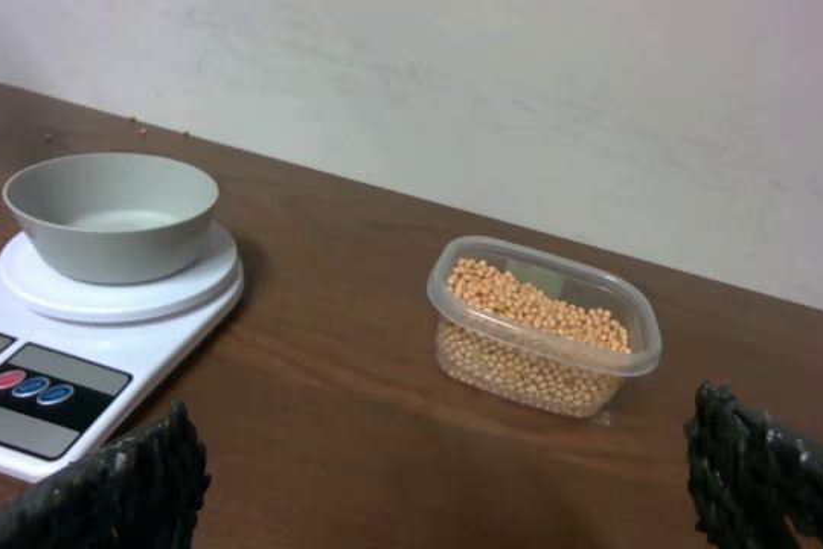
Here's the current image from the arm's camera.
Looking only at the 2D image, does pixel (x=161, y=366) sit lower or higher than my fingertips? higher
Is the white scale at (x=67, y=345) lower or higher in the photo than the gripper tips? higher
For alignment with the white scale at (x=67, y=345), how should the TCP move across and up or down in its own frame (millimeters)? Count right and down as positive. (-211, 84)
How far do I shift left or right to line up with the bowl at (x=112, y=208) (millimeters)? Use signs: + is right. -241
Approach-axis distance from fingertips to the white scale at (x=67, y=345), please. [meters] 0.164
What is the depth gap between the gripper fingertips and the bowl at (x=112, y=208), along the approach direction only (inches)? 10.9
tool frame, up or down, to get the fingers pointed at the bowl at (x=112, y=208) down
